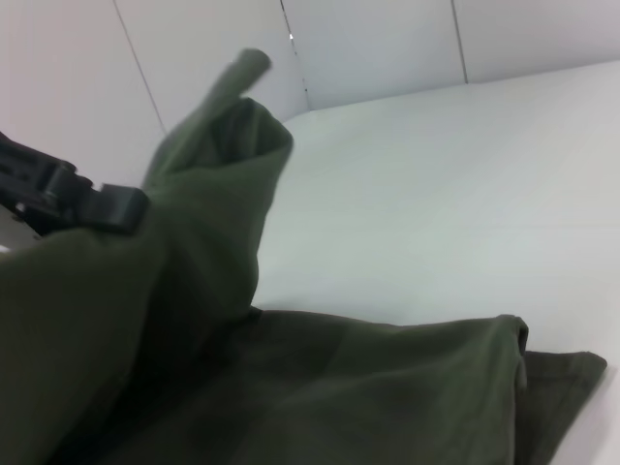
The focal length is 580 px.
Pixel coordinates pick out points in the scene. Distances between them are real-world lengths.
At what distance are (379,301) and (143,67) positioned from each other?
76.4cm

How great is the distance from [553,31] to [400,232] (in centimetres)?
57.7

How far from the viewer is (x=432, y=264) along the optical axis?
1.527 feet

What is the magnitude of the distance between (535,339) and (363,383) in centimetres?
10.1

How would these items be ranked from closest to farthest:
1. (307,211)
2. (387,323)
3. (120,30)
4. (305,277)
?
(387,323) → (305,277) → (307,211) → (120,30)

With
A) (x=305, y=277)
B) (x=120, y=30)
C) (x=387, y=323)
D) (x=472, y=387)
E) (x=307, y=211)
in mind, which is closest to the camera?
(x=472, y=387)

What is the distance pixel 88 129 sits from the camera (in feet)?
3.144

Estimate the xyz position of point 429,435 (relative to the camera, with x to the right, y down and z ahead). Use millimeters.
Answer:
(56, 98, 288)

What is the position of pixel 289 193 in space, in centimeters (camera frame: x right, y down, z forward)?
(-3.5, -5.6, 77.6)

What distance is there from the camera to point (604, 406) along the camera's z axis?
0.278 m

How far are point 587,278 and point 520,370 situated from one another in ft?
0.374

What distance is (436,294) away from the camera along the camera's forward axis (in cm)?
42.2

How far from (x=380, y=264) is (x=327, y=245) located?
8.6 centimetres

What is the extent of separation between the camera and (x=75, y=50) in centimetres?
93.4

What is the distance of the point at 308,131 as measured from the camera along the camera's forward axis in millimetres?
1125

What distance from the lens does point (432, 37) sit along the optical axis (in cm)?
106.4

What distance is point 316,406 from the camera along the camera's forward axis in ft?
1.076

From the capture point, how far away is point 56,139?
3.021ft

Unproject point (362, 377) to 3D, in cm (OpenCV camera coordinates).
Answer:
(2.7, 8.3, 34.2)

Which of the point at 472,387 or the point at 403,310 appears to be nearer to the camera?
the point at 472,387

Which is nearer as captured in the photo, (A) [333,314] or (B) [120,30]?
(A) [333,314]

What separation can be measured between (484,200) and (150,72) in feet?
2.307
